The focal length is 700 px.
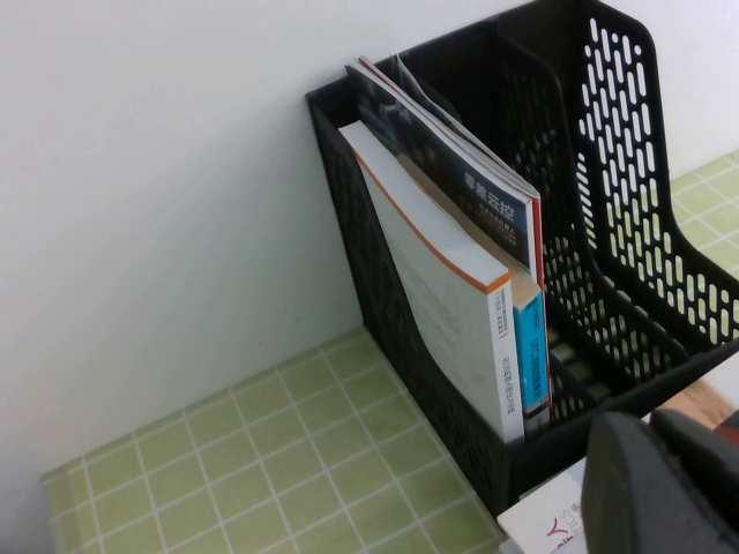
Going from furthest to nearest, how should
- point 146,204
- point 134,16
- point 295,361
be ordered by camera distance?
1. point 295,361
2. point 146,204
3. point 134,16

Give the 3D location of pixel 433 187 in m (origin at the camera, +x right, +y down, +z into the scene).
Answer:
(0.039, -0.062, 0.443)

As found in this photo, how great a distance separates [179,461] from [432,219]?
391 millimetres

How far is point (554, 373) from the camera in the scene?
1.825 feet

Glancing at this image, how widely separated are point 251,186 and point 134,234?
9.7 centimetres

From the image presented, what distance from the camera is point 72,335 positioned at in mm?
579

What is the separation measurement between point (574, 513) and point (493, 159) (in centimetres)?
23.4

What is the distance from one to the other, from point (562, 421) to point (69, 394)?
0.418 metres

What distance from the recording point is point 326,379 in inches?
27.52

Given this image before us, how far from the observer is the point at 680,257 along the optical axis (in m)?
0.584

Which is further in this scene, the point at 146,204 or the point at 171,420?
the point at 171,420

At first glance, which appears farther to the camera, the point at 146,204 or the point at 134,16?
the point at 146,204

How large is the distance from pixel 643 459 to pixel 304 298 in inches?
23.24

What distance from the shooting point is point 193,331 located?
2.092 ft

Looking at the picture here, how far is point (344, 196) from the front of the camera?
56.2cm

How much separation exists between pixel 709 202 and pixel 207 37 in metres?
0.584

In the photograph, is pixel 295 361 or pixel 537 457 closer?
pixel 537 457

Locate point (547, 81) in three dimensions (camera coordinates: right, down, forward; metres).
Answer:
(0.123, -0.142, 0.491)

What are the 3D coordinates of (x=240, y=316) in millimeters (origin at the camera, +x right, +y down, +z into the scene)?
(-121, 30, 653)

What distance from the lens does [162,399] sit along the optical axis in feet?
2.214

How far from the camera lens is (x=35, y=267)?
523 mm

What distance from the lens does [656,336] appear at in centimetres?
56.7

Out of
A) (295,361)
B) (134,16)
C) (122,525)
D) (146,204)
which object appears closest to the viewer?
(134,16)
